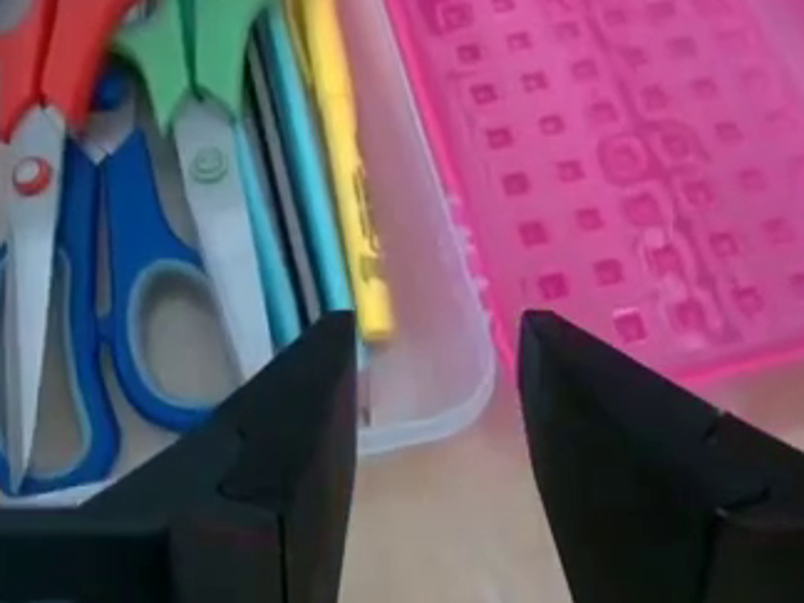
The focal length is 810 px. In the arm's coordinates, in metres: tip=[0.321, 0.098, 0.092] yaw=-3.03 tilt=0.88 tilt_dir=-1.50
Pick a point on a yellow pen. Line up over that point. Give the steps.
Yellow pen: pixel (318, 8)
Where the gripper would land: (391, 456)
Error right in the picture ≈ -0.019 m
Error up in the picture ≈ 0.142 m
Picture right, in the arm's axes = (cos(yaw), sin(yaw)) = (cos(-3.03), sin(-3.03)) = (-0.994, -0.111)
Picture up, in the arm's axes = (-sin(yaw), cos(yaw)) = (0.111, -0.994)
Move = error right × picture right + error up × picture up = -0.019 × (-0.994, -0.111) + 0.142 × (0.111, -0.994) = (0.035, -0.139) m
Goal = tip + move = (0.321, 0.098) + (0.035, -0.139) = (0.356, -0.041) m
Length of the move = √(0.035² + (-0.139)²) = 0.143 m
Lined up before moving (within 0.02 m)? 0.143 ≥ 0.02, so no
